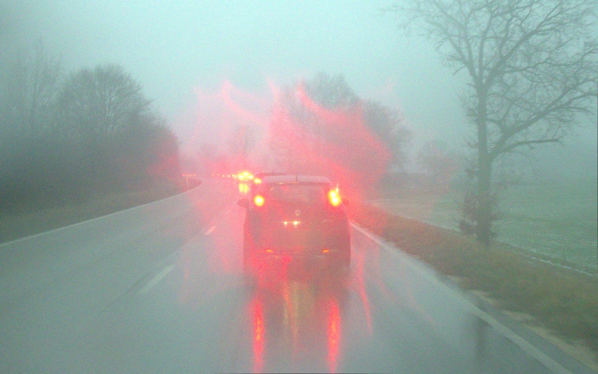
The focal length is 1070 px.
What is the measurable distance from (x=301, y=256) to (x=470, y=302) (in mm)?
3571

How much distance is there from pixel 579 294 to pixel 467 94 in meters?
19.8

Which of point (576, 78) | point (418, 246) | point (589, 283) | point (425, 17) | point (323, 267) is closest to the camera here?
point (589, 283)

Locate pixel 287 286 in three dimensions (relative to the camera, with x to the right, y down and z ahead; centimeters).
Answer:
(-14, 148, 1545)

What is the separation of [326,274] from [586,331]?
5822 millimetres

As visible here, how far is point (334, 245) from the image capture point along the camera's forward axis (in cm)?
1555

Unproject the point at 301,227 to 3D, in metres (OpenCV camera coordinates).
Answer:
(0.07, 0.64, 15.48)

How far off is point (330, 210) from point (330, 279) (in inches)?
39.0

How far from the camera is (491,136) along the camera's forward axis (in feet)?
104

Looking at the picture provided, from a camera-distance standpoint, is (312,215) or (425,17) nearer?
(312,215)

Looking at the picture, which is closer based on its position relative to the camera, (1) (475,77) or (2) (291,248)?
(2) (291,248)

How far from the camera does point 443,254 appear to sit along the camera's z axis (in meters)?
18.2

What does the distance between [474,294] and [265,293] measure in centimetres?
328

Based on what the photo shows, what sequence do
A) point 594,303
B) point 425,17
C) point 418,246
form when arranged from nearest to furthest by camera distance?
point 594,303, point 418,246, point 425,17

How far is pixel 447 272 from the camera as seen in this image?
15.8 meters

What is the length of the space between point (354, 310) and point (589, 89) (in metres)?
19.0

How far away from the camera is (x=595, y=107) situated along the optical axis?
3265 centimetres

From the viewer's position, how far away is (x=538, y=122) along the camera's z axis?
106ft

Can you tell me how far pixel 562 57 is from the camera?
29.7 m

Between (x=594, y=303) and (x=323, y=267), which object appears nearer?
(x=594, y=303)

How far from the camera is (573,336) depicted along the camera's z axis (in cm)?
996

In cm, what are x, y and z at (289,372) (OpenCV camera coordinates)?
(-11, 271, 1539)

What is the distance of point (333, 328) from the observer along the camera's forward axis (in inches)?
611
